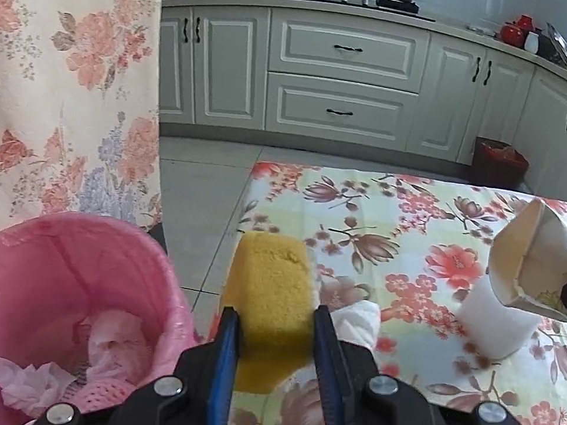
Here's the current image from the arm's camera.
<question>If someone behind the camera can't find the white tissue at pixel (29,390), should I say check to the right or left of the yellow sponge at pixel (270,287)?</question>
<answer>Left</answer>
<question>In a re-render with exponential distance fog, which would show weaker contrast, the yellow sponge at pixel (270,287) or the white tissue at pixel (29,390)?</question>
<answer>The white tissue</answer>
<question>Which side of the yellow sponge at pixel (270,287) would I tap, right or left as seen in the image, to move it closer to the white tissue at pixel (29,390)?</question>
<answer>Right</answer>
<question>Which side border of the image, left or right, has less space between it and the pink-lined trash bin at pixel (19,295)?</question>
<answer>Left</answer>
<question>If the screen darkens row by row starting at the bottom, which of the white tissue at pixel (29,390) or the yellow sponge at pixel (270,287) goes dark first?</question>
<answer>The white tissue</answer>
